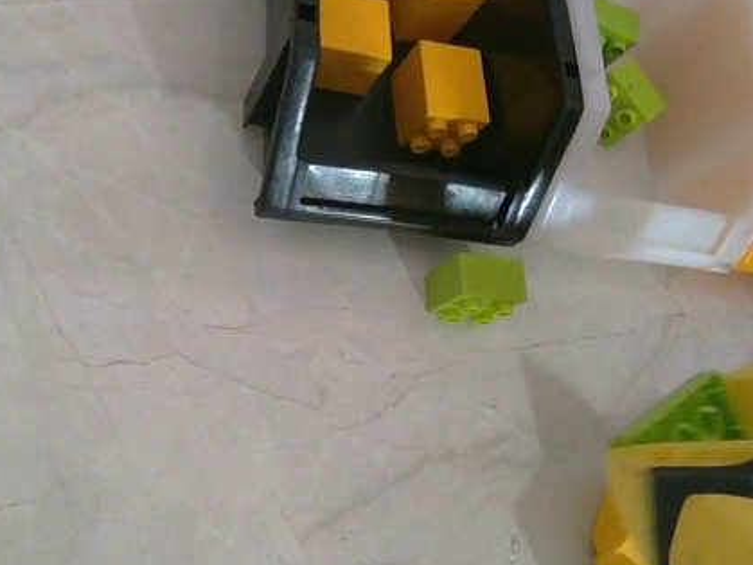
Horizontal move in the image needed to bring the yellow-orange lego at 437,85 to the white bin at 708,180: right.
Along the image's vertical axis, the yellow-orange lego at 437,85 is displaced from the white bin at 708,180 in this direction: up.
